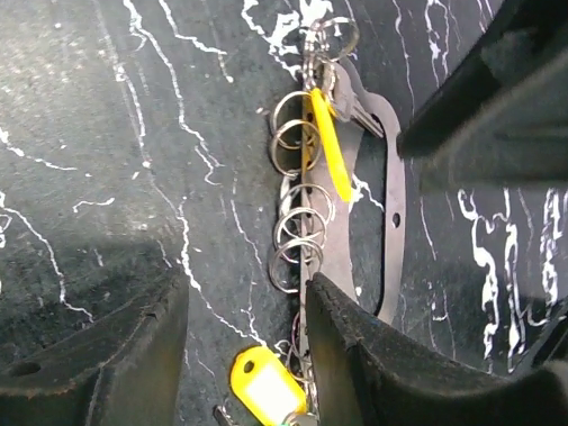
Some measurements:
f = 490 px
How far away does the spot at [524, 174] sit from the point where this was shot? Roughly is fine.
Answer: 20 cm
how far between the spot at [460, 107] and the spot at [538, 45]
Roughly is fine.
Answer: 4 cm
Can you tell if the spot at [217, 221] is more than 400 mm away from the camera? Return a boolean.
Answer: False
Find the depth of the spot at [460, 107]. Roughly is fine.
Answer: 23 cm
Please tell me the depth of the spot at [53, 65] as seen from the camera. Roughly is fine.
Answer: 14 cm
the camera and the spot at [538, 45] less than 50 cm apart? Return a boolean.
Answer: True
